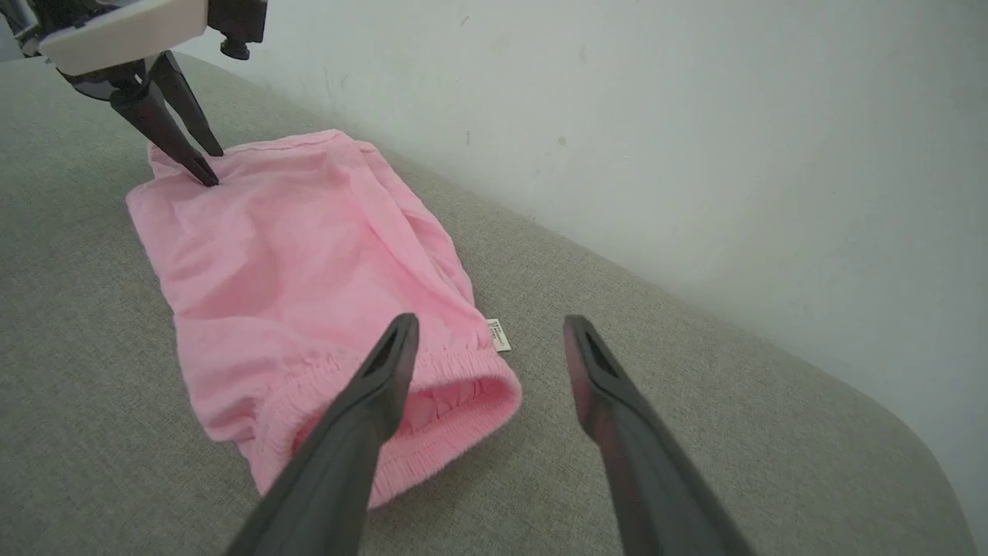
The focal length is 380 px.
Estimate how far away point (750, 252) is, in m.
0.396
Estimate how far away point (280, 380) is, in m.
0.138
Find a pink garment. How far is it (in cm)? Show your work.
Pixel: (299, 252)
Endpoints: (181, 365), (449, 238)
Size in the image = √((449 - 181)² + (365 - 238)²) = 297 px
Physical size ≈ 17.1 cm
Distance from the camera = focal length × physical size / size in the image = 380 × 17.1 / 297 = 21.9 cm
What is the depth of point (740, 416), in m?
0.252
